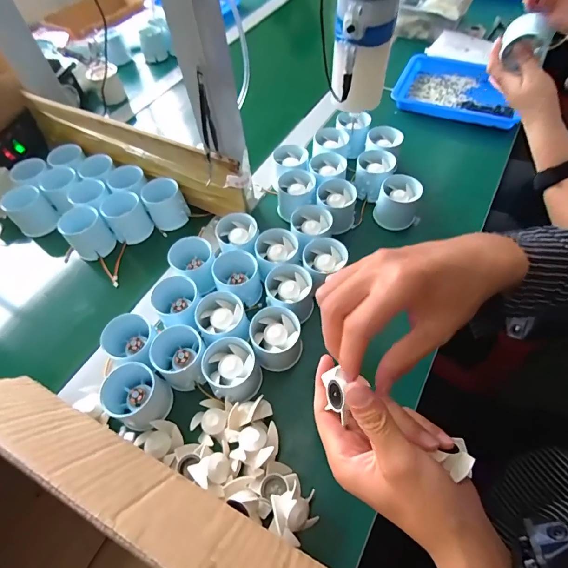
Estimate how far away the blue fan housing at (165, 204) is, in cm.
50.8
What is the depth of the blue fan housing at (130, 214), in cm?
50.3
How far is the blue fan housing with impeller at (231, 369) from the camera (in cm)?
36.3
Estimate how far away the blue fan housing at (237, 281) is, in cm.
42.1
